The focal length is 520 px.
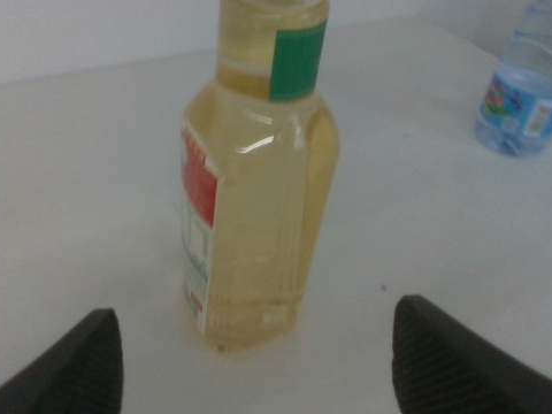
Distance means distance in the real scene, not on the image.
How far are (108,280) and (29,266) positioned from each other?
53mm

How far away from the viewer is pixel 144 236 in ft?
1.194

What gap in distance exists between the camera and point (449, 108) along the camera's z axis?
1.897 feet

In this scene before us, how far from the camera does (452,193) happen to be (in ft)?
1.475

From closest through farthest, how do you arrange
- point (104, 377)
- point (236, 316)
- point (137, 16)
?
point (104, 377), point (236, 316), point (137, 16)

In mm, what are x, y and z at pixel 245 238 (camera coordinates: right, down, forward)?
(-14, 15, 241)

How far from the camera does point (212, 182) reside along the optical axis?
8.47 inches

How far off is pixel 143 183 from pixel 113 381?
32.0 cm

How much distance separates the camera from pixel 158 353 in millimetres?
290

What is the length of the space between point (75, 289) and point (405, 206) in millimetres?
259

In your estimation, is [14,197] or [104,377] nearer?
[104,377]

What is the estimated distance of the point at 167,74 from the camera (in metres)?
0.565

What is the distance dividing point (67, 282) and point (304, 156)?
0.614 ft

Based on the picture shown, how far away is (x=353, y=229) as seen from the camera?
1.305ft

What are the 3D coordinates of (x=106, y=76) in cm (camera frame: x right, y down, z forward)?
(-17.5, -13.5, 53.0)

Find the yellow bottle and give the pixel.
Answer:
(258, 207)

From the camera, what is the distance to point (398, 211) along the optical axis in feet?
1.386
